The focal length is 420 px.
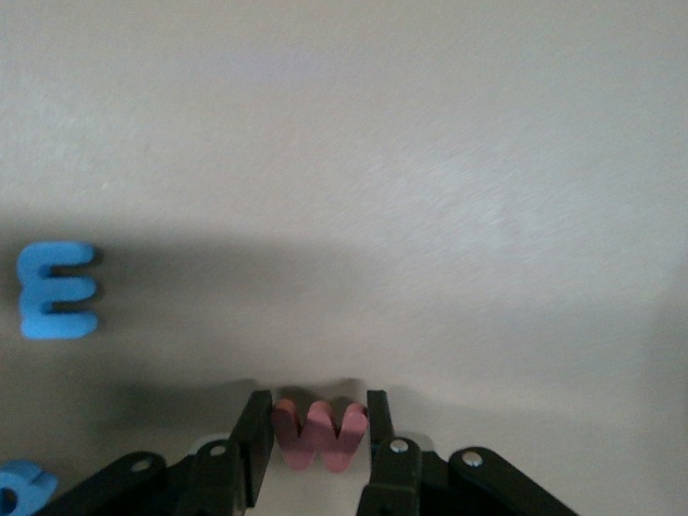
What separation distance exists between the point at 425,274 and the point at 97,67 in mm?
151

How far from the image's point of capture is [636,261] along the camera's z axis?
6.92 inches

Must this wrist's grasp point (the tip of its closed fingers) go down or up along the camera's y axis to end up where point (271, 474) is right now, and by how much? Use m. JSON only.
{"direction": "down", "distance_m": 0.029}

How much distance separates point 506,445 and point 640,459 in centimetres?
6.1

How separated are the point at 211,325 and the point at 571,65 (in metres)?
0.181

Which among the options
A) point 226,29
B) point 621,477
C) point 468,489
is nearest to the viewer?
point 468,489

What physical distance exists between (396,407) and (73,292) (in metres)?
0.133

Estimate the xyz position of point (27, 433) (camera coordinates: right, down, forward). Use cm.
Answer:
(-12.6, 6.9, 16.3)

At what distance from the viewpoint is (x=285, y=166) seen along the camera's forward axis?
16.4cm

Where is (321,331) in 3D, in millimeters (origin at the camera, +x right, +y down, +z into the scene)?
(-10, 29, 168)

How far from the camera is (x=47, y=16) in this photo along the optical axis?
0.155 meters

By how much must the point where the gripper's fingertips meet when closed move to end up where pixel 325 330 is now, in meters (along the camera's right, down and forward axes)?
(0.002, -0.031, 0.005)

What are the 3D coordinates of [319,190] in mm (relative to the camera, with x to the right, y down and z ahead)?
(-10, -27, 165)

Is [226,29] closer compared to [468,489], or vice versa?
[468,489]

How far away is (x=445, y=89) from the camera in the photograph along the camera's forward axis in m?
0.166

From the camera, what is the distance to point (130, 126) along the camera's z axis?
15.9 centimetres

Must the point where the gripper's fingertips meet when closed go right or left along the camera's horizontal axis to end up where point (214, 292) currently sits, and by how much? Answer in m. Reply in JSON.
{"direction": "left", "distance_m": 0.041}

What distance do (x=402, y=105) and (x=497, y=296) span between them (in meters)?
0.087

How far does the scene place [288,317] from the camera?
0.167 m

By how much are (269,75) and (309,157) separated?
35mm

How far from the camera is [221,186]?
0.534 ft

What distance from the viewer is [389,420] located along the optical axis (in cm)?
13.5

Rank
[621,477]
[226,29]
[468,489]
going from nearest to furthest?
[468,489]
[226,29]
[621,477]

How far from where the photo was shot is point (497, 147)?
0.169 meters

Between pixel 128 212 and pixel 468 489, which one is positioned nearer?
pixel 468 489

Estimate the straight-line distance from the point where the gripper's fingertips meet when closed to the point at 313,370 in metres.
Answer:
0.016
